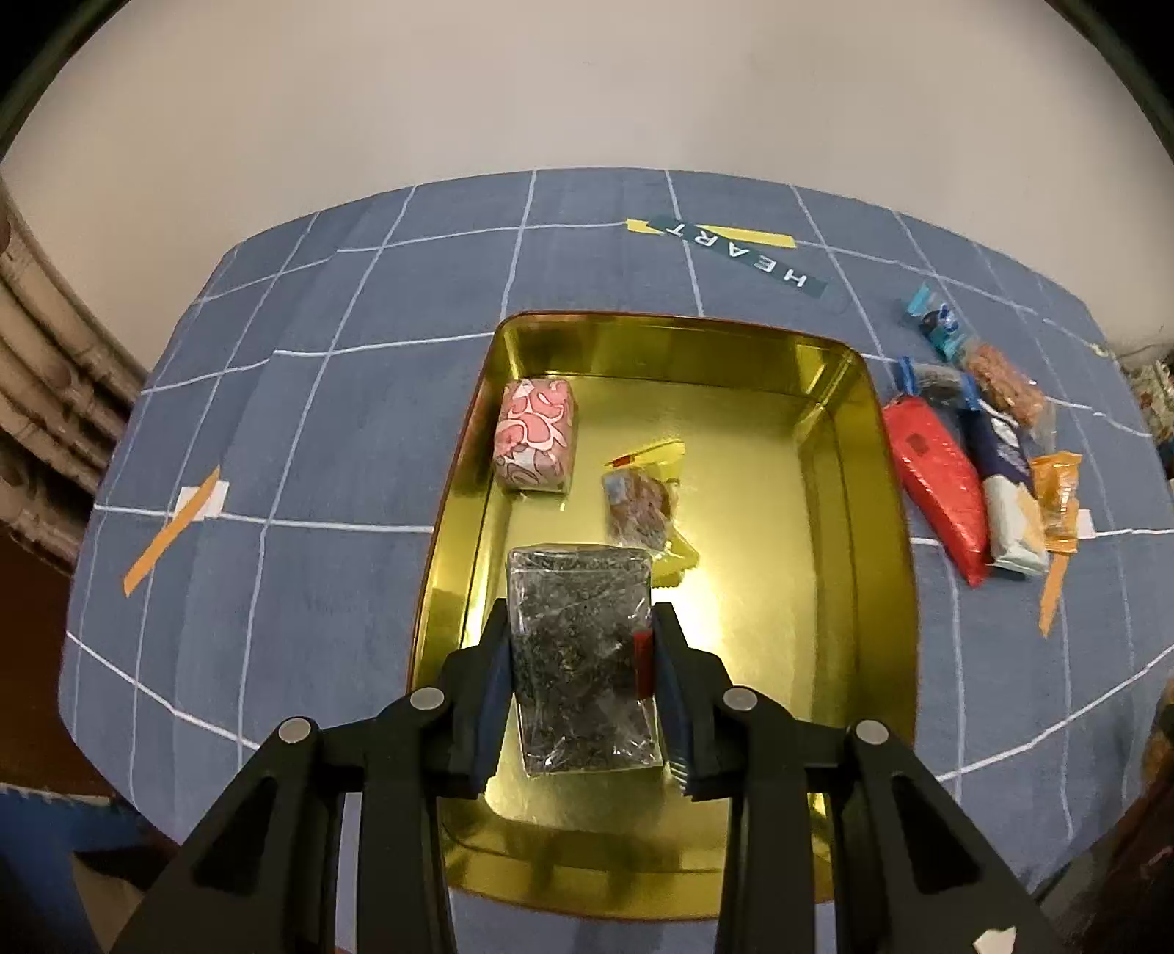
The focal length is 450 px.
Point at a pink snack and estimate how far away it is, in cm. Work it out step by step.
Pixel: (536, 422)
Opposite edges: (495, 431), (574, 436)
Apparent size = √((574 − 495)² + (436 − 431)²) = 79 px
Real size ≈ 3.5 cm
Distance = focal length × real size / apparent size = 450 × 3.5 / 79 = 19.9 cm
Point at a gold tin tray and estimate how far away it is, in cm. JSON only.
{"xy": [800, 588], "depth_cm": 18.4}
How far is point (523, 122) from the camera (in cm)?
30.2
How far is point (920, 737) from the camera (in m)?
0.148
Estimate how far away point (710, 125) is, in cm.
29.2
